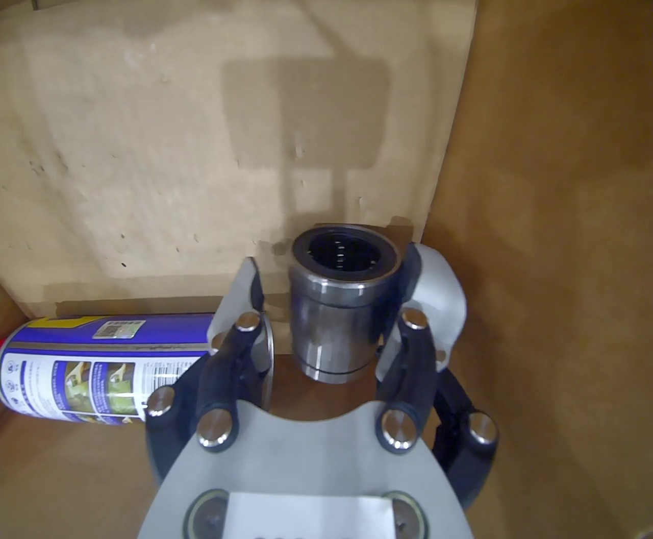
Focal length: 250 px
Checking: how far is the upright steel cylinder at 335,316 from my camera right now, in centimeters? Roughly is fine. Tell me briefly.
The upright steel cylinder at 335,316 lies at roughly 10 centimeters from the camera.
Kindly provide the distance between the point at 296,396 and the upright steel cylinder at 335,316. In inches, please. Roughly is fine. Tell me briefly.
distance from the point at 296,396 to the upright steel cylinder at 335,316 is roughly 4 inches
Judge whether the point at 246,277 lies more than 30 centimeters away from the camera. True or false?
False
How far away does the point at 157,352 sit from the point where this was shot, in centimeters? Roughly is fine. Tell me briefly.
The estimated depth of the point at 157,352 from the camera is 13 centimeters.
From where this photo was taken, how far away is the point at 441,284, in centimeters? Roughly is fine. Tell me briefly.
In camera coordinates, the point at 441,284 has a depth of 9 centimeters.
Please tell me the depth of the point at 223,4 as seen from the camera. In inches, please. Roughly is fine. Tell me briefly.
Looking through the camera, the point at 223,4 is about 3 inches away.
